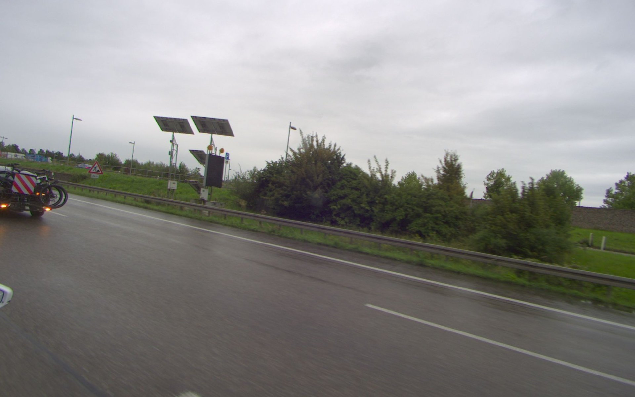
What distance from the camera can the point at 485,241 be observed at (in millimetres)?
13497

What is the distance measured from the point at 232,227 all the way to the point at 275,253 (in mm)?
7775

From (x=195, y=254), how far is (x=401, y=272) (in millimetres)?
5651

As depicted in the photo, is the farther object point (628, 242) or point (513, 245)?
point (628, 242)

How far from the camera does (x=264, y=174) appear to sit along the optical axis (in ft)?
72.7

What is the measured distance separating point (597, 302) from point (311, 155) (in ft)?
51.5

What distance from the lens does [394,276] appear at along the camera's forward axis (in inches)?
347

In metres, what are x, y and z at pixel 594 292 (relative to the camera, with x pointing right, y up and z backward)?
(8.60, -2.55, -10.18)

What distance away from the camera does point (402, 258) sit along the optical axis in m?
12.3

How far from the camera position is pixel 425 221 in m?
16.4

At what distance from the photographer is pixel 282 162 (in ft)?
73.2

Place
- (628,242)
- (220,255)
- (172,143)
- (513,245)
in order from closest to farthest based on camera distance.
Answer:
(220,255) < (513,245) < (172,143) < (628,242)

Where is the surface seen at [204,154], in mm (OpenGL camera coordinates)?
(-7843, 3485, -22423)

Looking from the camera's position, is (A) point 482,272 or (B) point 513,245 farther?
(B) point 513,245

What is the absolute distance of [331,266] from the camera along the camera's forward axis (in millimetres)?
8901

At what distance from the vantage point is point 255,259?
8444 mm

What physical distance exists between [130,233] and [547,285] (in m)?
12.8

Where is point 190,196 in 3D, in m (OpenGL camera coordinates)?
(-10.14, 0.84, -25.65)

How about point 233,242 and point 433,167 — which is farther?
point 433,167

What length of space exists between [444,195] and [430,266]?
22.7ft

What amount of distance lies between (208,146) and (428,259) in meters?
15.3

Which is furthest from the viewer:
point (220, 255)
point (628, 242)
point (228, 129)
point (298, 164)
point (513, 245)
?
point (628, 242)

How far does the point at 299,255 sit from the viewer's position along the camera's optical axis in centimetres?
1013
